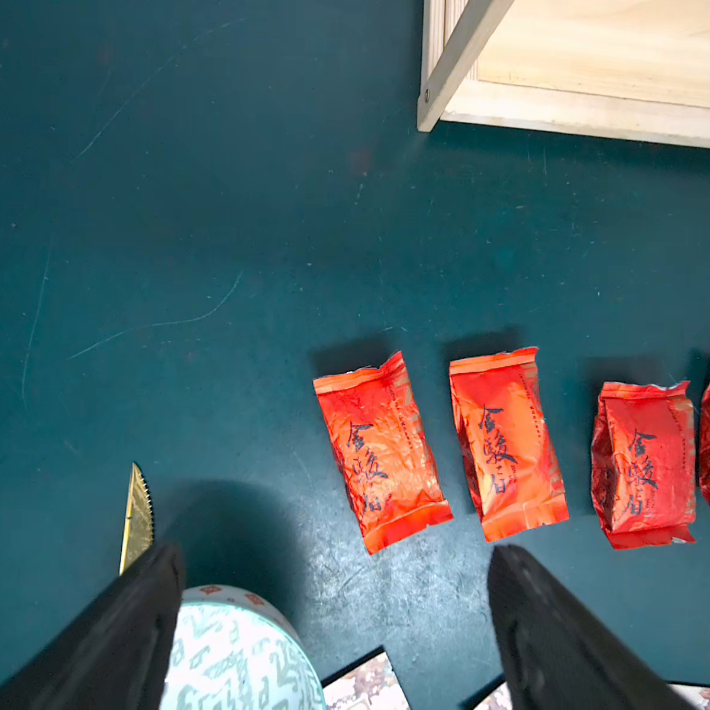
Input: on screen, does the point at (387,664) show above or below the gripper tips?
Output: Below
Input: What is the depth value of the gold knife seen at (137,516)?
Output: 9.1 in
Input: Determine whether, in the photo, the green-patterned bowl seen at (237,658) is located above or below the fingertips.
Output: Below
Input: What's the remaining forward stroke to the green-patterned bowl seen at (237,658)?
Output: 2.6 in
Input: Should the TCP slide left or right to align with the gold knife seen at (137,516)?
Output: Left
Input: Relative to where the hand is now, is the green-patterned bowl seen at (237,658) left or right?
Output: Left
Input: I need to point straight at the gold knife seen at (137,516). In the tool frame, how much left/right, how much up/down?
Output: Left: 4.5 in and down: 3.9 in
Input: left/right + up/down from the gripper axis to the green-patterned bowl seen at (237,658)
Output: Left: 2.2 in and down: 6.6 in
